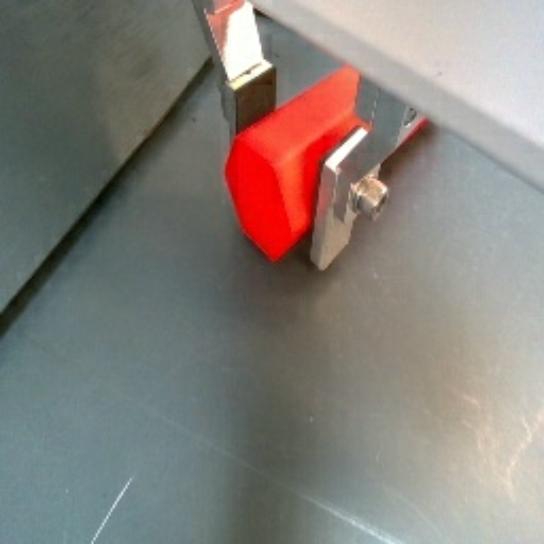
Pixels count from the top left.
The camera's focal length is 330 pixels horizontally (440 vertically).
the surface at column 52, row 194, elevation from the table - 1.7 centimeters
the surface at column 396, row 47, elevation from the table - 8.6 centimeters
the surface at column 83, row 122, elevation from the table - 2.4 centimeters
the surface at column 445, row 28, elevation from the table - 8.9 centimeters
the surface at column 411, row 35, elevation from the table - 8.8 centimeters
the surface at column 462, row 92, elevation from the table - 8.5 centimeters
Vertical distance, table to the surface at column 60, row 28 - 4.6 centimeters
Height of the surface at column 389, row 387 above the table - 0.0 centimeters
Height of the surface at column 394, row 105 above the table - 6.6 centimeters
